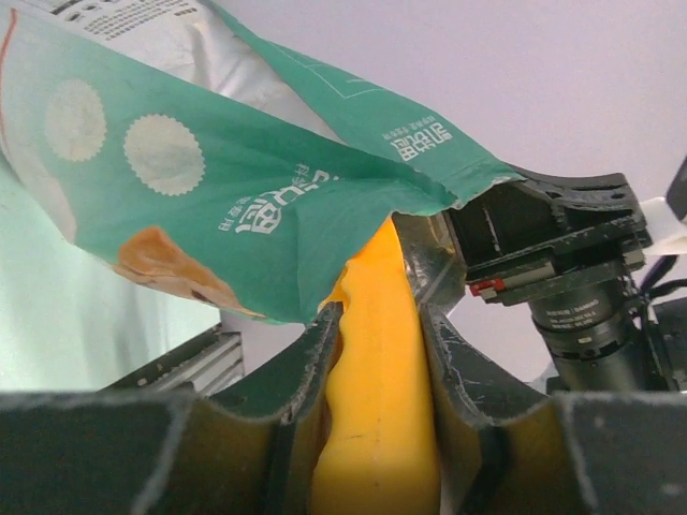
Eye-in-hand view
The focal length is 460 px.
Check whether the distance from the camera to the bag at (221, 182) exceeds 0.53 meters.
No
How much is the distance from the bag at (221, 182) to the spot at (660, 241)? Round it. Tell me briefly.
Roughly 0.23 meters in a straight line.
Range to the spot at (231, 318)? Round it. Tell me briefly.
Maybe 0.85 meters.
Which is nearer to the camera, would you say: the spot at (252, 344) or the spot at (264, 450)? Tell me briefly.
That would be the spot at (264, 450).
